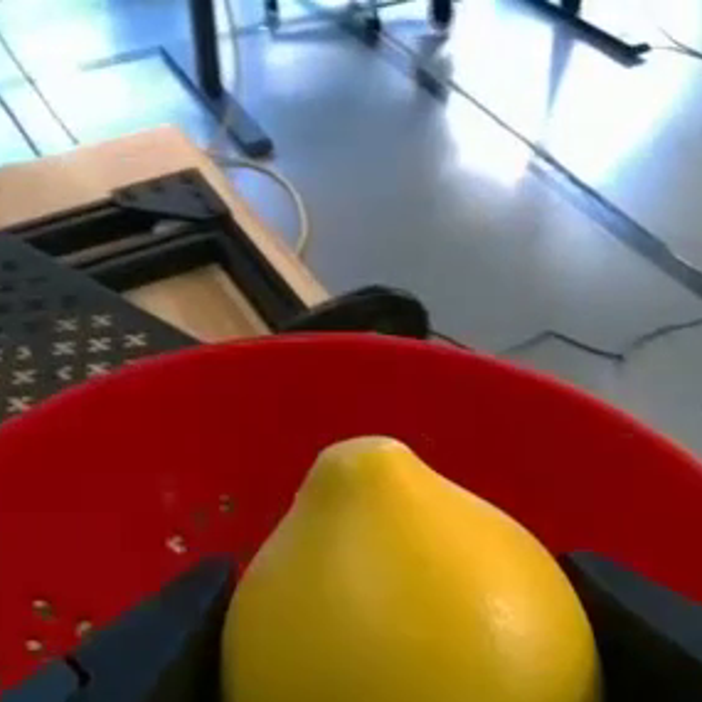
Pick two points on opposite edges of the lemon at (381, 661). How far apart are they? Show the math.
Physical size ≈ 4.0 cm
Opposite edges: (222, 661), (599, 661)
Size in the image = 599 - 222 = 377 px
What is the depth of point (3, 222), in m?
0.535
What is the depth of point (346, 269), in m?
1.873
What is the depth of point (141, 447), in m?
0.149
